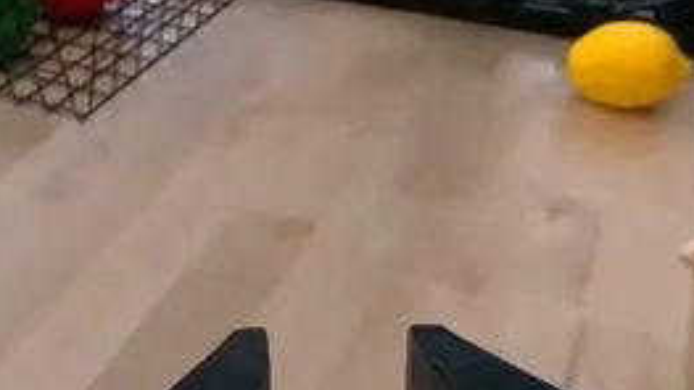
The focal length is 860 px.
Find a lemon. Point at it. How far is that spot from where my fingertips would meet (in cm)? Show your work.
Where the fingertips would meet: at (330, 374), depth ≈ 11.0 cm
Lemon: at (629, 67), depth ≈ 52.7 cm
Ahead = object depth − fingertip depth = 52.7 − 11.0 = 41.7 cm
Right of the fingertips ≈ 22.4 cm
Down from the fingertips ≈ -11.7 cm
Distance = √(ahead² + right² + down²) = √(41.7² + 22.4² + (-11.7)²) = 48.8 cm
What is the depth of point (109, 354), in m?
0.39
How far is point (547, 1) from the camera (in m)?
0.65
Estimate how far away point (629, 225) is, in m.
0.46
